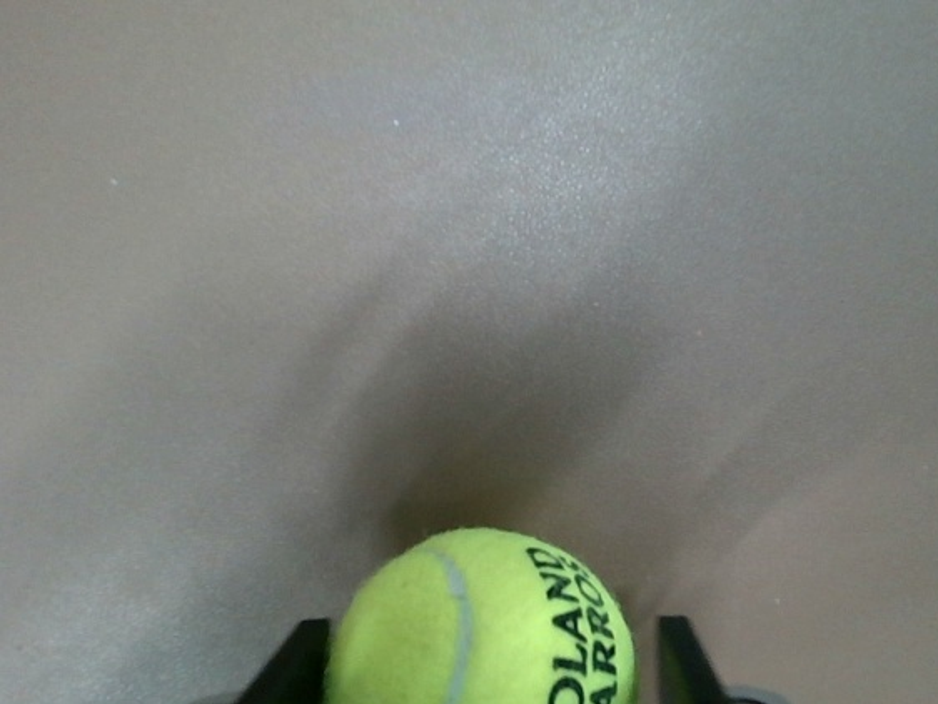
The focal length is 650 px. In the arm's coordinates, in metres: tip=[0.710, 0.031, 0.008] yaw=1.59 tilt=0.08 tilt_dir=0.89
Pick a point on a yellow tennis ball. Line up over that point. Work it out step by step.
Yellow tennis ball: pixel (479, 674)
Where the gripper would land: (495, 613)
Gap right in the image ≈ -0.003 m
Gap up in the image ≈ 0.020 m (measured parallel to the ground, though from here the point appears below the landing spot)
Image right, in the arm's axes = (cos(yaw), sin(yaw)) = (cos(1.59), sin(1.59)) = (-0.019, 1.000)
Image up, in the arm's axes = (-sin(yaw), cos(yaw)) = (-1.000, -0.019)
Move = gap right * image right + gap up * image up = -0.003 * (-0.019, 1.000) + 0.020 * (-1.000, -0.019) = (-0.020, -0.003) m
New position = tip + move = (0.710, 0.031) + (-0.020, -0.003) = (0.690, 0.028) m
Distance to move = sqrt((-0.020)^2 + (-0.003)^2) = 0.02022 m
Lined up before the move (within 0.02 m)? 0.02022 >= 0.02, so no
